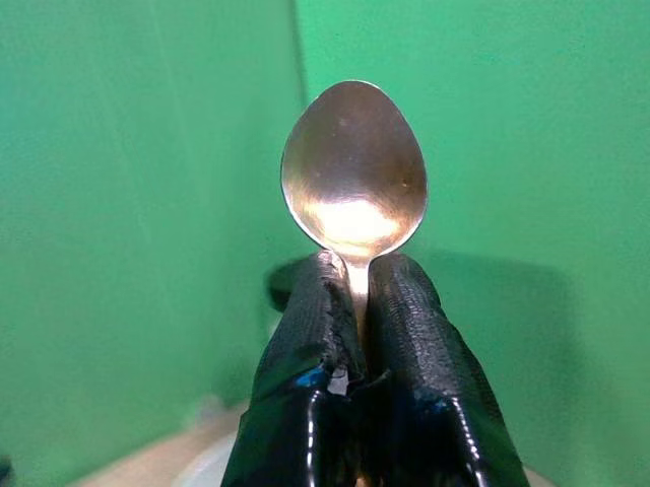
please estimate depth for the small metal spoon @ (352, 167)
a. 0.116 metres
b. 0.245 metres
a
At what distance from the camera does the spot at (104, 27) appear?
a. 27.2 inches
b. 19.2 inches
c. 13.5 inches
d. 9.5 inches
c
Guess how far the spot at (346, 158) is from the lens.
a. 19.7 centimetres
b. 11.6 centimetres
b
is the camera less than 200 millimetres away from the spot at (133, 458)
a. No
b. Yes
a
